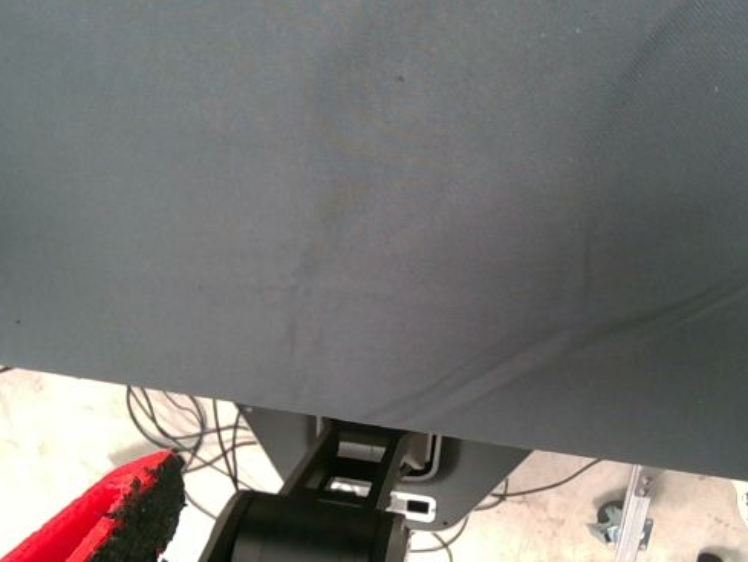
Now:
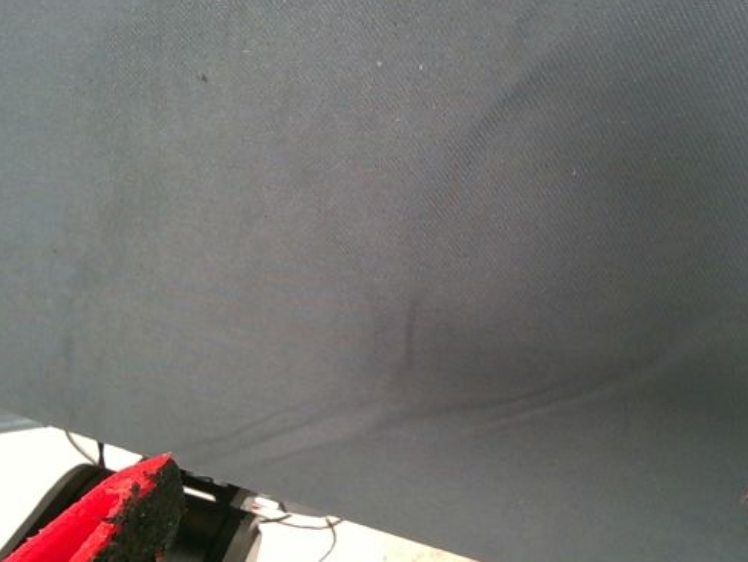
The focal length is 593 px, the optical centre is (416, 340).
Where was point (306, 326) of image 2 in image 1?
[496, 272]
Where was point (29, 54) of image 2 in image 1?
[262, 90]
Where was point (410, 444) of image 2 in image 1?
[595, 364]
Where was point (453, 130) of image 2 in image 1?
[608, 77]
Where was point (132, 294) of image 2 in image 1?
[346, 273]
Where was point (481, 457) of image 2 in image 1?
[659, 363]
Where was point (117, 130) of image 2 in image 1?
[332, 136]
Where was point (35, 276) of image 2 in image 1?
[266, 274]
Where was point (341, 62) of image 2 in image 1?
[512, 40]
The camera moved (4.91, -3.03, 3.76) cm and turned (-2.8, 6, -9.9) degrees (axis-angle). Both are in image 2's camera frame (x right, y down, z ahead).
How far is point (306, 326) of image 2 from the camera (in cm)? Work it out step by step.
In image 1: (496, 272)
Lens distortion: small
Corrected for the turn = (496, 272) rotated by (2.8, -6, 9.9) degrees = (447, 253)
Parallax in x = 447 - 306 = 141 px
Pixels from centre = 447 - 416 = 31 px
Depth = (focal length * move right - pixels from centre * move ahead) / parallax = (593 * 4.91 - 31 * 3.76) / 141 = (2911.63 - 116.56) / 141 = 2795.07 / 141 = 19.8 cm
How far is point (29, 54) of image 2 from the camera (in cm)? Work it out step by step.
In image 1: (262, 90)
Lens distortion: small
Corrected for the turn = (262, 90) rotated by (2.8, -6, 9.9) degrees = (240, 17)
Parallax in x = 240 - 29 = 211 px
Pixels from centre = 240 - 416 = -176 px
Depth = (focal length * move right - pixels from centre * move ahead) / parallax = (593 * 4.91 - (-176) * 3.76) / 211 = (2911.63 - (-661.76)) / 211 = 3573.39 / 211 = 16.9 cm
